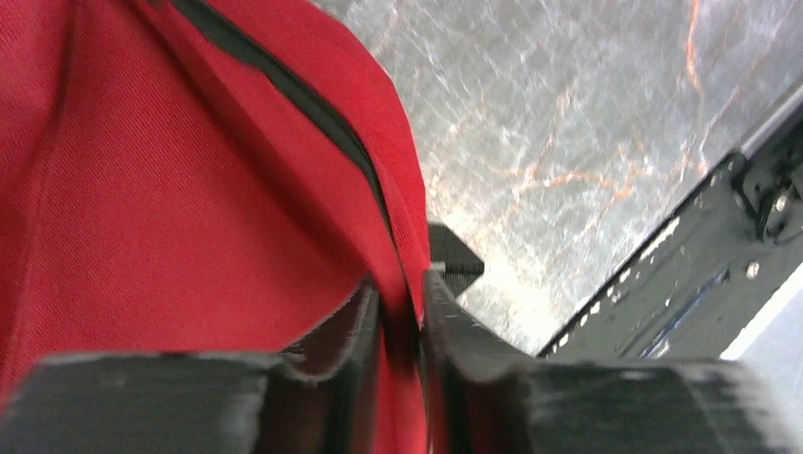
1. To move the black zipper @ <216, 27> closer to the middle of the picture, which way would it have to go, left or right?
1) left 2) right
2) right
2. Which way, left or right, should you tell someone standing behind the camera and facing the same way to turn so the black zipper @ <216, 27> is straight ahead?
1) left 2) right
1) left
